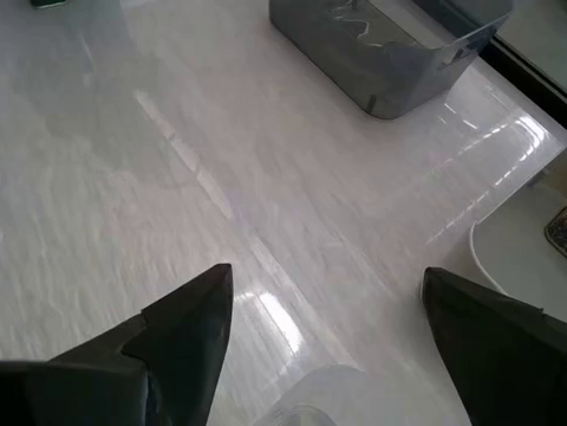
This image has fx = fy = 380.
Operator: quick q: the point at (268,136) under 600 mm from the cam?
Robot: Yes
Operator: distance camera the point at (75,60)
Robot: 338 mm
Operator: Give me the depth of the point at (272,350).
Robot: 236 mm
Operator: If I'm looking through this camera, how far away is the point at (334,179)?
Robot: 308 mm
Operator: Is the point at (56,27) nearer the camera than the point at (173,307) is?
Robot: No
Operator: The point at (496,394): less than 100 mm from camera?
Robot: Yes
